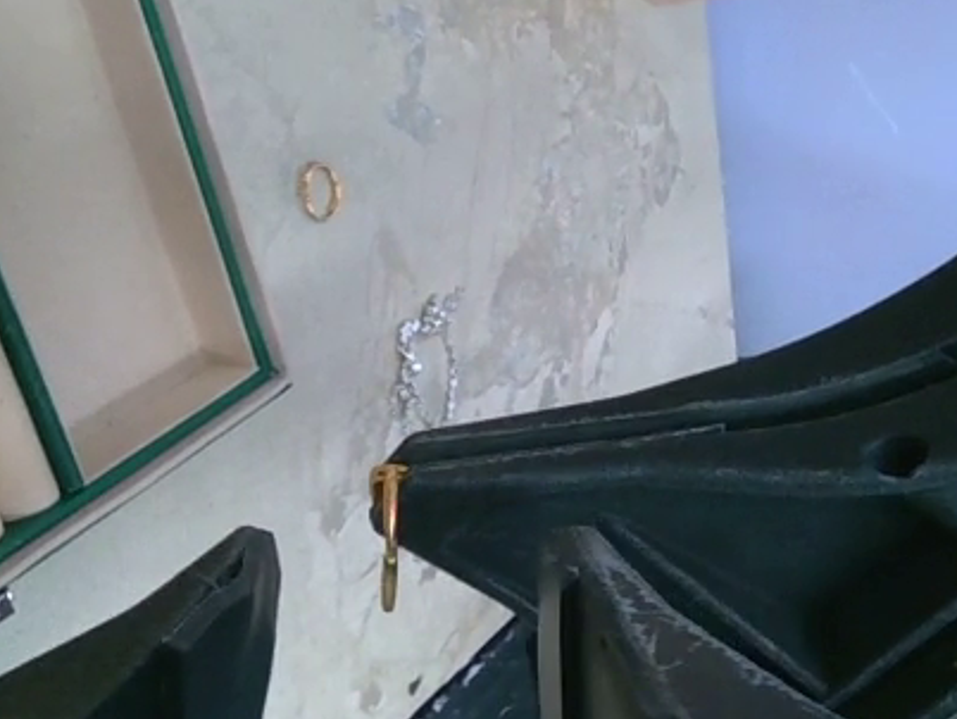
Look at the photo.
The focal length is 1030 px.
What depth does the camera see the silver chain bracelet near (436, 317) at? approximately 44.8 cm
